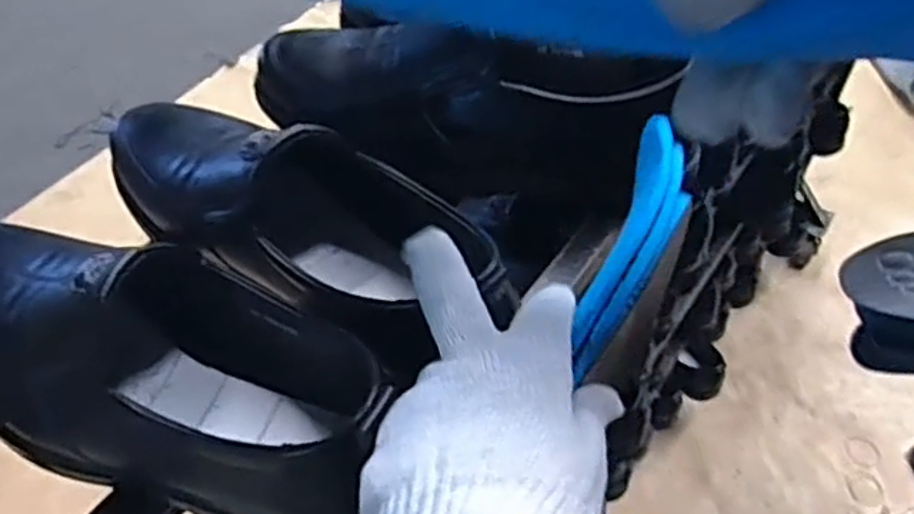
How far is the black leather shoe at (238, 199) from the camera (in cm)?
42.6
